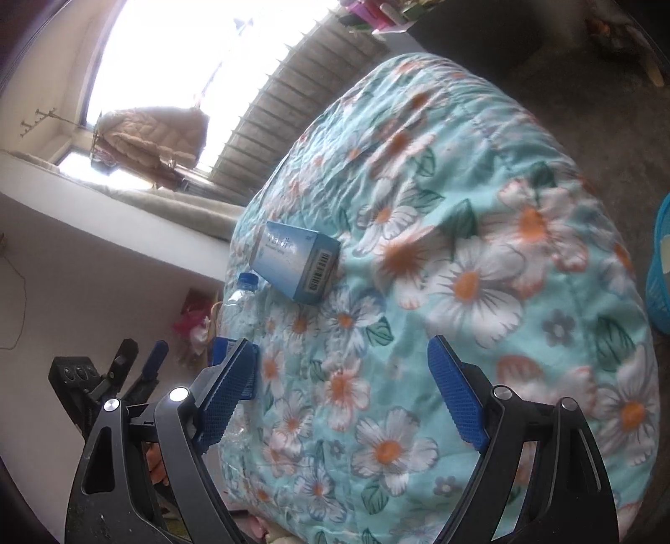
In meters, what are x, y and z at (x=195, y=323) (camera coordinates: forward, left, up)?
(1.196, 0.780, -0.251)

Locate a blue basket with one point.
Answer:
(659, 267)

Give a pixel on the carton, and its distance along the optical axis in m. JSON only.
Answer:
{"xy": [295, 262], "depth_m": 0.244}

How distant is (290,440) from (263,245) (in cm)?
22.7

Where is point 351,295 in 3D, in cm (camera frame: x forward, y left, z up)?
(20.5, -0.7, -1.6)

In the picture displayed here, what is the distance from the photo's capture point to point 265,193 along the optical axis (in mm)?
465

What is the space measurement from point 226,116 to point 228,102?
0.126 m

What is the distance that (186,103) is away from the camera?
1.478 m

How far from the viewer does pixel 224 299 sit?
52.1 centimetres

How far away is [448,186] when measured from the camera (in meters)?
0.153

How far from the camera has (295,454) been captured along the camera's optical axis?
0.202 m

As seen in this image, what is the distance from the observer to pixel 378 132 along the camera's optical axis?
220 millimetres

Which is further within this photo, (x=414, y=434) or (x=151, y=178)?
(x=151, y=178)

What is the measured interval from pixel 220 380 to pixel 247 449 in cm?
28.3

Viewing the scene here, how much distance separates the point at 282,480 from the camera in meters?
0.203

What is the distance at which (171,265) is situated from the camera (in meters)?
1.086

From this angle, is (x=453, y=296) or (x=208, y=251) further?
(x=208, y=251)

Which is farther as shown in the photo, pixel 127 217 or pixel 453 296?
pixel 127 217

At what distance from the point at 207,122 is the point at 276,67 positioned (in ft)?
2.228
